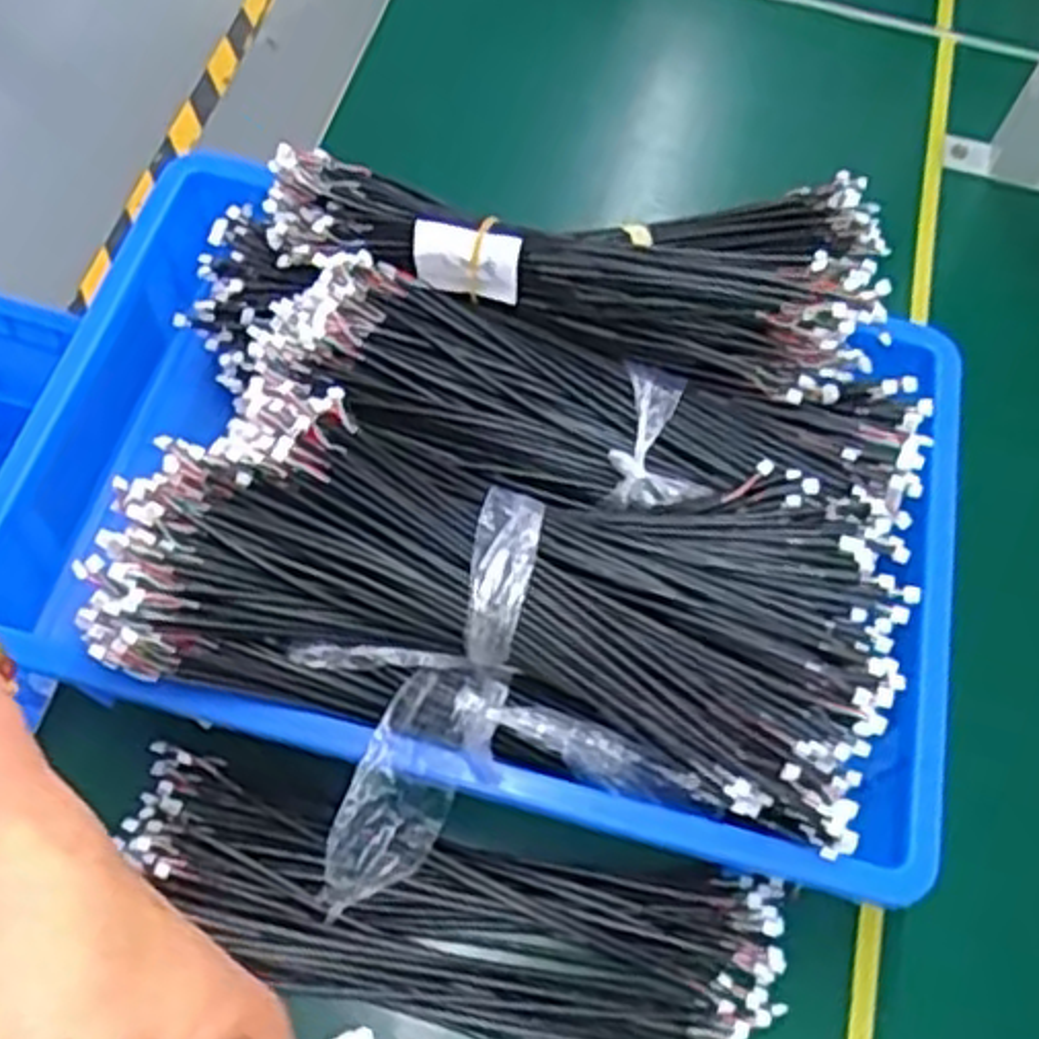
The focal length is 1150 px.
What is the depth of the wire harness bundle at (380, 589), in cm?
49.3
